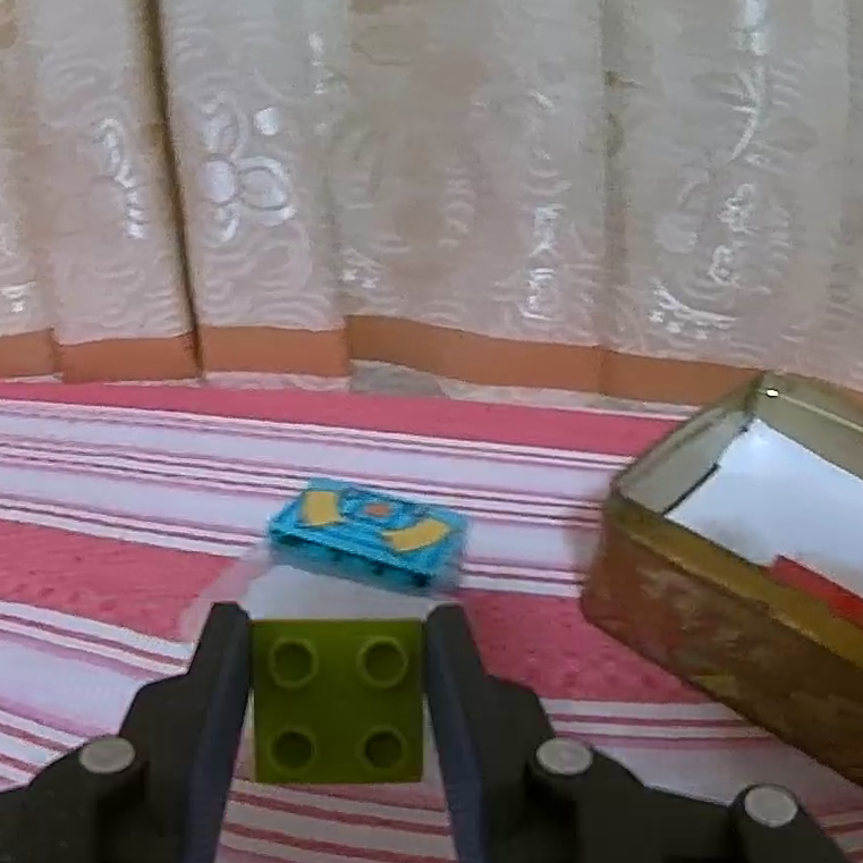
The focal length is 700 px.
Between the tin at pixel (753, 675) and the green studded brick at pixel (339, 703), what's closest to the camera?
green studded brick
How big is the blue printed brick at pixel (367, 544) along its longest side (centimeters)? Digits only.
6.7
